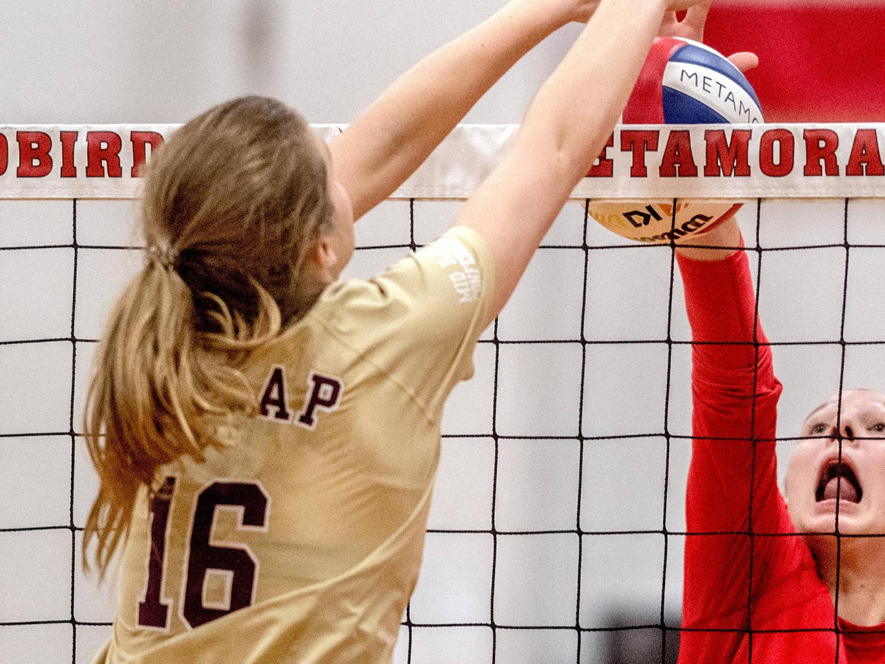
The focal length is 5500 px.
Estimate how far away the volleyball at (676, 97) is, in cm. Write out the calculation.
Edge pixels: (720, 53), (648, 243)
Real size ≈ 19.9 cm
Apparent size = √((720 - 648)² + (243 - 53)²) = 203 px
Distance = focal length × real size / apparent size = 5500 × 19.9 / 203 = 539.2 cm
